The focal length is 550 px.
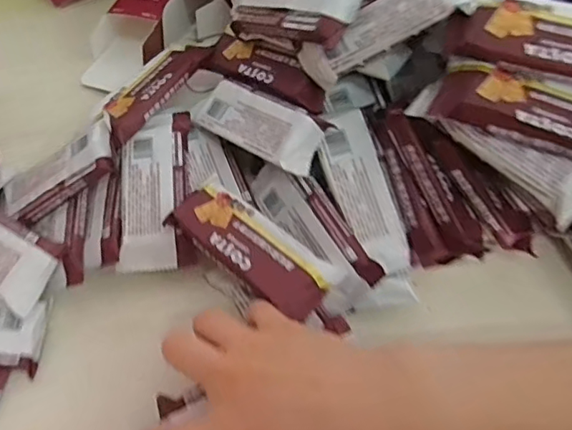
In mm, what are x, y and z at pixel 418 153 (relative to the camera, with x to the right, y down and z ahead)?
(79, -39, 355)

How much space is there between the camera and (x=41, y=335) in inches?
13.34

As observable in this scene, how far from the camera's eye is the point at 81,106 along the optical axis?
0.464 m

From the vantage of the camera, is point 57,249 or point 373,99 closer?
point 57,249

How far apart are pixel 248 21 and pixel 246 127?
7.7cm

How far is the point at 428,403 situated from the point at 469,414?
18 millimetres

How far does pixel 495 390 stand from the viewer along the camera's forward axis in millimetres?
274

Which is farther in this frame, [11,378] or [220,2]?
[220,2]

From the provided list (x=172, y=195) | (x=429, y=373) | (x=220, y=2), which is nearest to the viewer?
(x=429, y=373)

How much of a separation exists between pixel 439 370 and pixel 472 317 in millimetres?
116

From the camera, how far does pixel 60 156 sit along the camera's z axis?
37.4 cm

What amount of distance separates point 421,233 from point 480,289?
0.061m

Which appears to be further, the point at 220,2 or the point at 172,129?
the point at 220,2

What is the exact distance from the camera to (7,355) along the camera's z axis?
32.1cm

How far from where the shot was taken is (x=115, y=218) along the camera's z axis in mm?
369

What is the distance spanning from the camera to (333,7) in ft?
1.154

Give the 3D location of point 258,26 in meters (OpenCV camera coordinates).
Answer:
(-0.022, -0.134, 0.386)

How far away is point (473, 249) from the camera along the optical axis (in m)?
0.362

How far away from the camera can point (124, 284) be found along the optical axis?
36.6 cm

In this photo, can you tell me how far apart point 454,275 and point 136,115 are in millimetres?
249

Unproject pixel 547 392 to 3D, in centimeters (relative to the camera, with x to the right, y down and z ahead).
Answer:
(11.6, 8.0, 27.2)

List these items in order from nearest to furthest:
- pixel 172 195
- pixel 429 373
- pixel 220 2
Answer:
1. pixel 429 373
2. pixel 172 195
3. pixel 220 2

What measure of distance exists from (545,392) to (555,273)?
0.149 m
